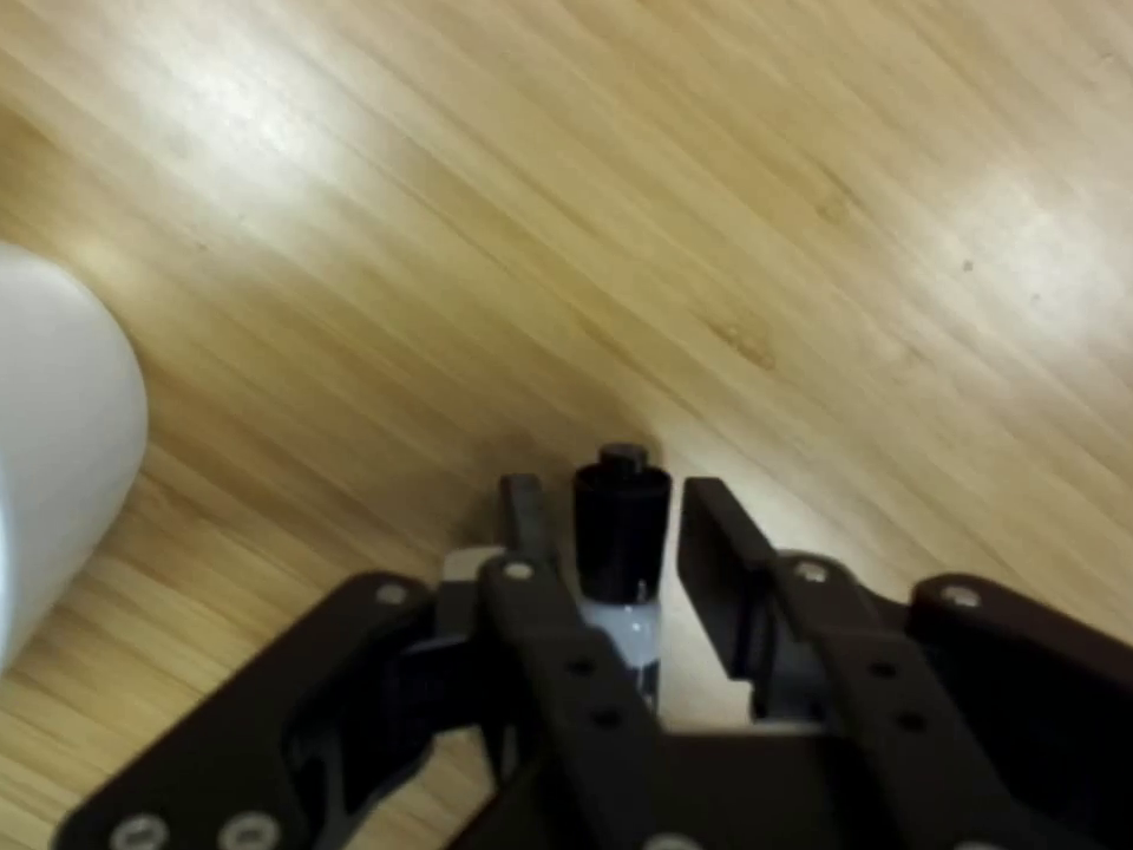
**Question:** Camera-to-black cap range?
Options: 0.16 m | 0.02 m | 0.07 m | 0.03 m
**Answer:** 0.16 m

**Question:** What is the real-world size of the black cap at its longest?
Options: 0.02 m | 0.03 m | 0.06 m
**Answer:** 0.03 m

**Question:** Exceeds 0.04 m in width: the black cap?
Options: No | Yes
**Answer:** No

